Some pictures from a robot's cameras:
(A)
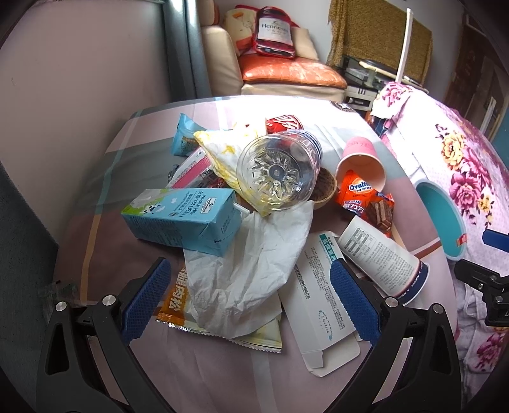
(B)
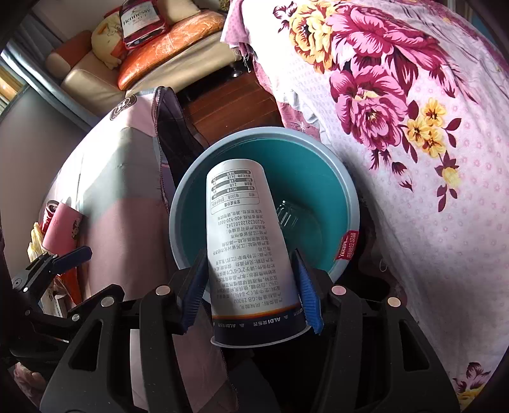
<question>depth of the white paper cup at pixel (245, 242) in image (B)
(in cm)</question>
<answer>The depth is 9.8 cm.</answer>
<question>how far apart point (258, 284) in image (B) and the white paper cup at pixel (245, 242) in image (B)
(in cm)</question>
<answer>2.2 cm</answer>
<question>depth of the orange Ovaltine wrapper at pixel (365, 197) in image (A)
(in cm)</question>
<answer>It's about 19.7 cm away.</answer>
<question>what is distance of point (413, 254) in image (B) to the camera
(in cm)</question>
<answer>Approximately 16.7 cm.</answer>
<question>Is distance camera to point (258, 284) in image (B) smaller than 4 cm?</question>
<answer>no</answer>
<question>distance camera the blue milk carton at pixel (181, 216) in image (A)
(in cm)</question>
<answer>The depth is 15.2 cm.</answer>
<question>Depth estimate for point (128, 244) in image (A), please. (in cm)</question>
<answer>Roughly 20.5 cm from the viewpoint.</answer>
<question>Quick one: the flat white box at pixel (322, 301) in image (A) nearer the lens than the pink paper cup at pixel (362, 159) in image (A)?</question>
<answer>yes</answer>
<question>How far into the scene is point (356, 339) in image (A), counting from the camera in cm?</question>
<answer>Maybe 14.4 cm.</answer>
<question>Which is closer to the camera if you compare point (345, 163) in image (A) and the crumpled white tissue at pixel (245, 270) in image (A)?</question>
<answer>The crumpled white tissue at pixel (245, 270) in image (A) is the nearer one.</answer>
